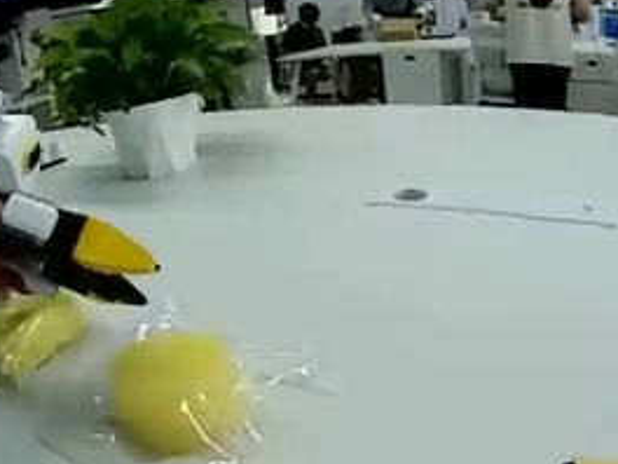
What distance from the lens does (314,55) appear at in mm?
3537

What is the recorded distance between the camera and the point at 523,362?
0.295 m

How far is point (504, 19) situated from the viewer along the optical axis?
7.853ft

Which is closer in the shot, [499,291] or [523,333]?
[523,333]

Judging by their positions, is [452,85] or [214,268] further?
[452,85]

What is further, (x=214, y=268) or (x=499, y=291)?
(x=214, y=268)

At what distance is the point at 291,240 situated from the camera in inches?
20.52

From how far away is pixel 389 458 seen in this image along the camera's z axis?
0.241 meters

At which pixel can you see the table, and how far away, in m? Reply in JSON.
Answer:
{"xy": [499, 408], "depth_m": 0.261}

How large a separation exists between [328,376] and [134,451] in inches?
5.20

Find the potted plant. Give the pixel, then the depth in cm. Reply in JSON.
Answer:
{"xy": [139, 57], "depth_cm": 66.7}

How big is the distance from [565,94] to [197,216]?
2.473 m

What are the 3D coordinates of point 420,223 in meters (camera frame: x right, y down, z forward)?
(0.120, -0.009, 0.523)

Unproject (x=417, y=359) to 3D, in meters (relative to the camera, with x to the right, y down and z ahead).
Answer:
(0.073, 0.084, 0.315)

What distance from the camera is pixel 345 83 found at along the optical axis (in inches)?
161.25

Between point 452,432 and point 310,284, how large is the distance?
20.2cm

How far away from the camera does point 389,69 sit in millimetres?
3144

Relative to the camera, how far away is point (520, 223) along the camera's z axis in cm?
49.6

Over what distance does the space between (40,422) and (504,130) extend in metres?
0.884

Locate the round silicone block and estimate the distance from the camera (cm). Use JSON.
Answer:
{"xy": [179, 390], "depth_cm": 25.1}
